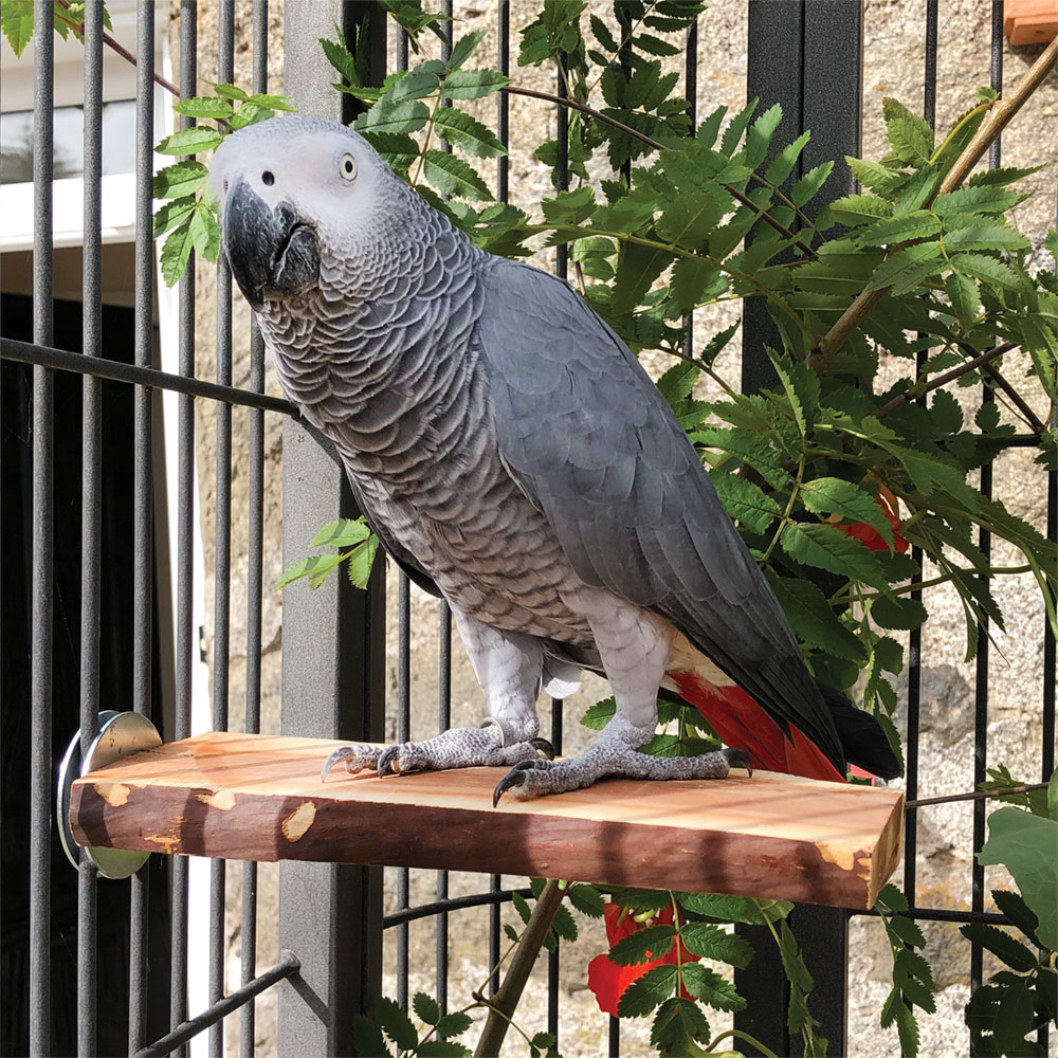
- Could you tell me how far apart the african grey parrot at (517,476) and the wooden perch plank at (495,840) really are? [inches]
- 4.9 in
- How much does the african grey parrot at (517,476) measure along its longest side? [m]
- 0.309 m
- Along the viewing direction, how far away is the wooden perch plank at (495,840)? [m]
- 0.520 m
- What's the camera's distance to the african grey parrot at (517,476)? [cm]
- 55.3 cm
